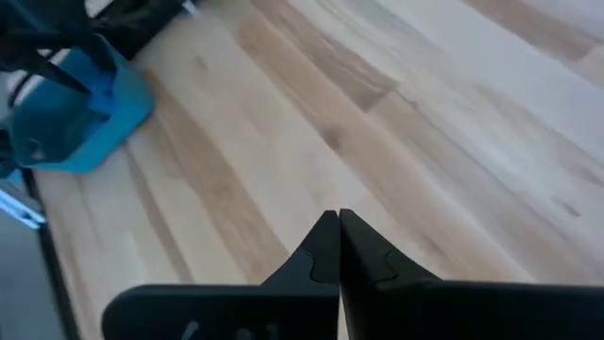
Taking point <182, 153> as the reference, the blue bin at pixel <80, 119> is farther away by 6.0 centimeters.
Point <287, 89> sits 31.0 centimeters from the camera.
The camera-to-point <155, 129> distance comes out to 35.7 centimeters.
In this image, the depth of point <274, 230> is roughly 27.5 centimeters.
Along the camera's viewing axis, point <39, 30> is 29.8 centimeters out.
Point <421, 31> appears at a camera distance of 27.8 centimeters.
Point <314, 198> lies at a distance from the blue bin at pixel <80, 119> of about 34.0 centimeters.
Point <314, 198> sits 27.0 centimeters from the camera.
